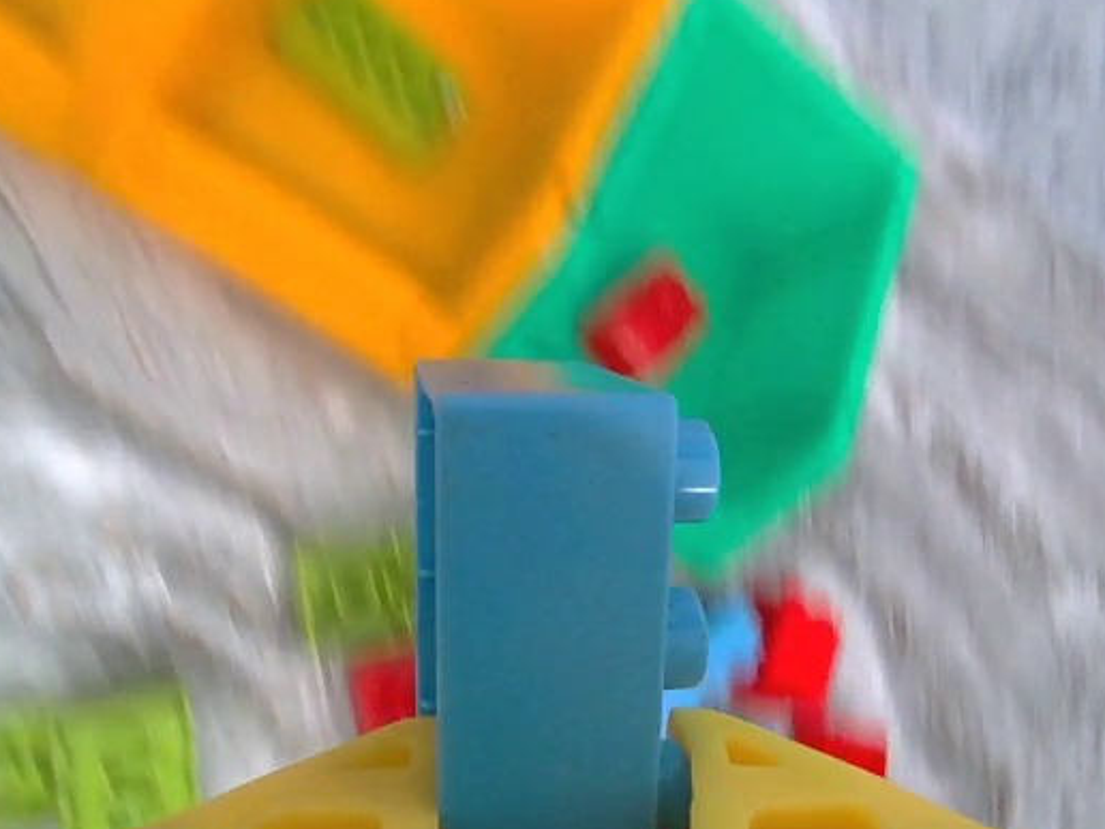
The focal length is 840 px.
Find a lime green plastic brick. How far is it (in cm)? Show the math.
Pixel: (335, 33)
Edges: (336, 102), (406, 30)
Size in pixels = √((406 - 336)² + (102 - 30)²) = 100 px
Physical size ≈ 3.7 cm
Depth = focal length × physical size / size in pixels = 840 × 3.7 / 100 = 31.1 cm
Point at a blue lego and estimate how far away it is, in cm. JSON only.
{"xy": [559, 470], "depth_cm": 6.0}
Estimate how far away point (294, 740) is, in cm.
25.7
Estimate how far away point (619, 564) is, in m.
0.062
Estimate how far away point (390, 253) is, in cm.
30.0
